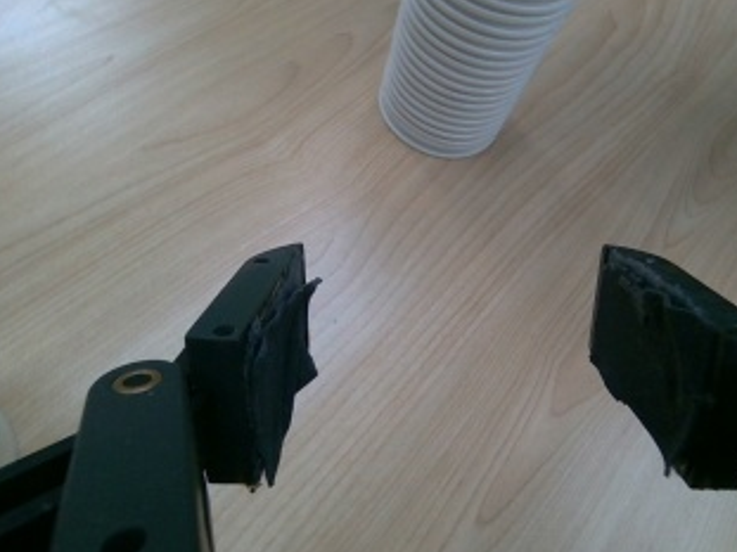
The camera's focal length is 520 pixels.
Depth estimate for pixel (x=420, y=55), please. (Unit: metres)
0.237 metres
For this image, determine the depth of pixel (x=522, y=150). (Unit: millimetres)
292 millimetres
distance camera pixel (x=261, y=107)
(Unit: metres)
0.275 metres
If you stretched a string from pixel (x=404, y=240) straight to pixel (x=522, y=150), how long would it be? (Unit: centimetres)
9.8 centimetres
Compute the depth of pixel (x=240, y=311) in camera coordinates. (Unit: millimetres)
78 millimetres
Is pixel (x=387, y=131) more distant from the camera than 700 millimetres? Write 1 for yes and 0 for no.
0
